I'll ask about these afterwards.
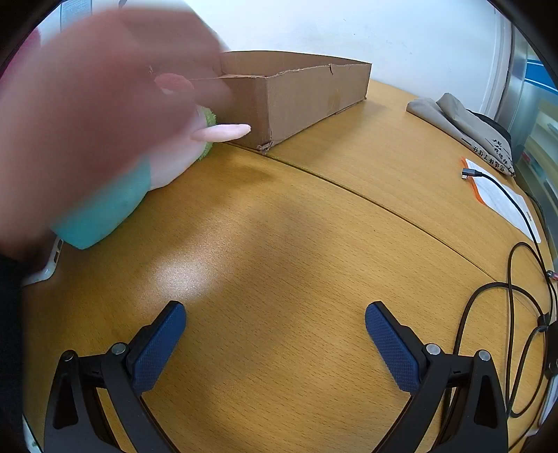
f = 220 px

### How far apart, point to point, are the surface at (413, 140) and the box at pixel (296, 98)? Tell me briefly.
It's about 21.0cm.

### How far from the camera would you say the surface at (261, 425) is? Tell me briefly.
Somewhere near 8.0cm.

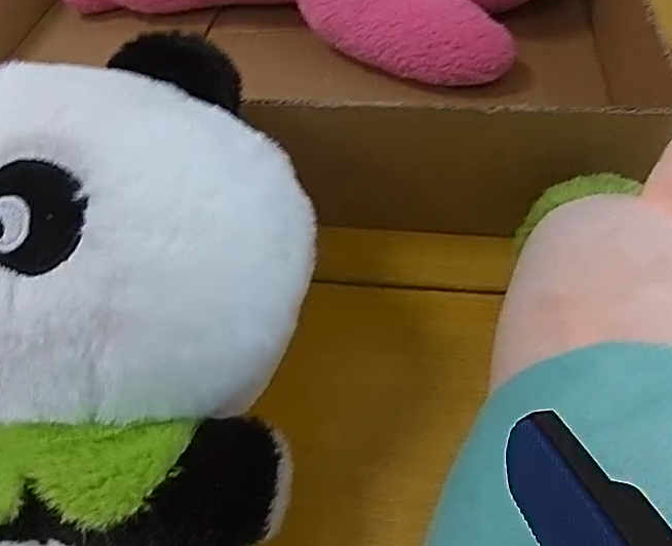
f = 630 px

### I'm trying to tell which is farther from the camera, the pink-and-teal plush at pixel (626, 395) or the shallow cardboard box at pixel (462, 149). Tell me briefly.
The shallow cardboard box is the more distant one.

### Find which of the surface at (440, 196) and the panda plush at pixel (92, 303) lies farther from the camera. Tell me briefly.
Farther: the surface at (440, 196)

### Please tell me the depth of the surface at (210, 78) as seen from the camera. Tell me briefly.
Maybe 20.0cm.

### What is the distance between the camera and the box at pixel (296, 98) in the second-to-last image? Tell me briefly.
Looks like 19.9cm.

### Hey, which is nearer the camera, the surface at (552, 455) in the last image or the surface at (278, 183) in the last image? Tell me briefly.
Going with the surface at (552, 455) in the last image.

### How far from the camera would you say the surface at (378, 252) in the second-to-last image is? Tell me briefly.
That's 14.5cm.

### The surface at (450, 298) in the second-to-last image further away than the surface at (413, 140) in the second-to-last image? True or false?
False

